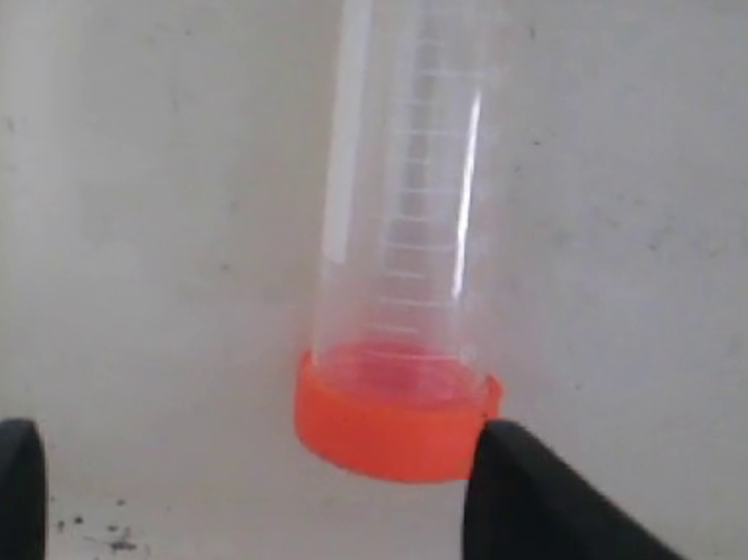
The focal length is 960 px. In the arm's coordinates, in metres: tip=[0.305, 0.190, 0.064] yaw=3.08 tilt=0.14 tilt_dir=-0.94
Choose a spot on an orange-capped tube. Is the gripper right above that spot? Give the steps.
Orange-capped tube: pixel (396, 394)
Going straight down, the gripper lands at: (286, 324)
Gap right in the picture: about 0.021 m
Gap up in the picture: about -0.009 m
Picture right, in the arm's axes = (cos(yaw), sin(yaw)) = (cos(3.08), sin(3.08)) = (-0.998, 0.062)
Picture up, in the arm's axes = (-sin(yaw), cos(yaw)) = (-0.062, -0.998)
Move = gap right * picture right + gap up * picture up = 0.021 * (-0.998, 0.062) + (-0.009) * (-0.062, -0.998) = (-0.020, 0.010) m
Target = tip + move = (0.305, 0.190) + (-0.020, 0.010) = (0.285, 0.200) m
Distance to move = sqrt((-0.020)^2 + 0.010^2) = 0.022 m
Lined up (within 0.02 m)? 0.022 >= 0.02, so no
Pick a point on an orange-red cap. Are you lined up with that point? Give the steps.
Orange-red cap: pixel (378, 433)
Going straight down, the gripper lands at: (286, 324)
Gap right in the picture: about 0.017 m
Gap up in the picture: about -0.010 m
Picture right, in the arm's axes = (cos(yaw), sin(yaw)) = (cos(3.08), sin(3.08)) = (-0.998, 0.062)
Picture up, in the arm's axes = (-sin(yaw), cos(yaw)) = (-0.062, -0.998)
Move = gap right * picture right + gap up * picture up = 0.017 * (-0.998, 0.062) + (-0.010) * (-0.062, -0.998) = (-0.016, 0.011) m
Target = tip + move = (0.305, 0.190) + (-0.016, 0.011) = (0.289, 0.201) m
Distance to move = sqrt((-0.016)^2 + 0.011^2) = 0.019 m
Lined up (within 0.02 m)? 0.019 < 0.02, so yes
